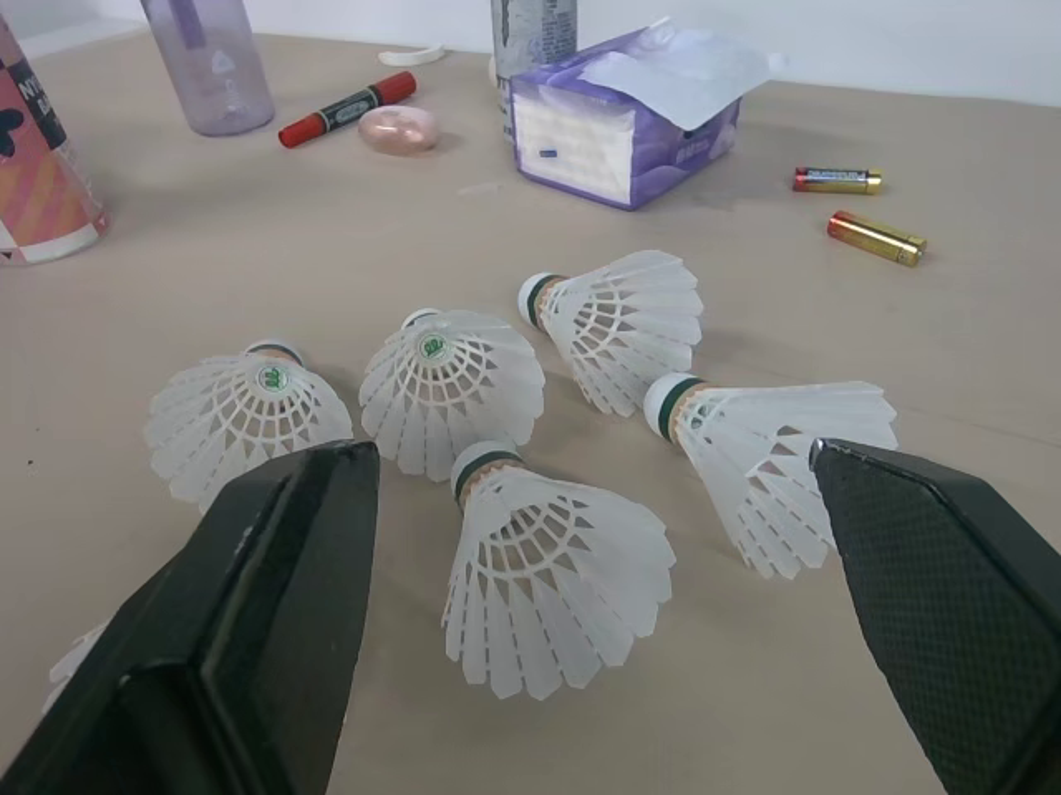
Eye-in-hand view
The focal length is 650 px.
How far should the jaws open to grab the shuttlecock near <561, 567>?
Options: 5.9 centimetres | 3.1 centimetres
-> 5.9 centimetres
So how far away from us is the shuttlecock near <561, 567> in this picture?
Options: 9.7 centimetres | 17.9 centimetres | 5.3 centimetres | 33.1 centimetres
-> 17.9 centimetres
